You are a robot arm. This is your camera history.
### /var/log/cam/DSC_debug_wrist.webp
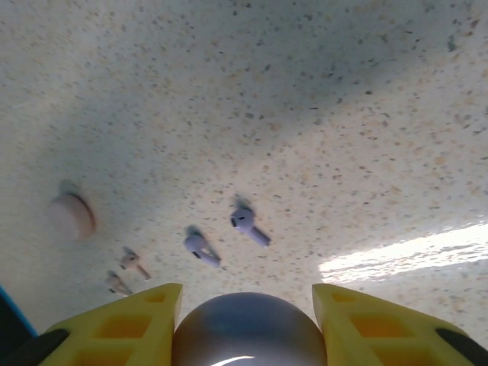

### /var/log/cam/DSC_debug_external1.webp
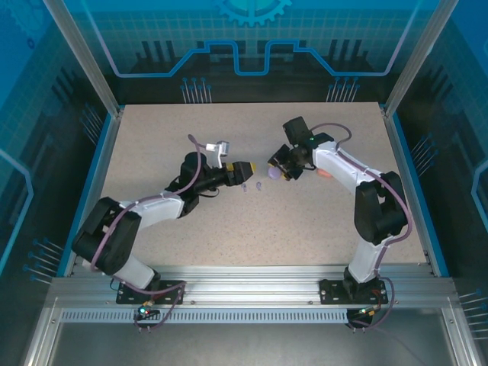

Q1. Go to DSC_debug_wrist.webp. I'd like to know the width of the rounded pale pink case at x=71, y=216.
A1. About 4 centimetres.

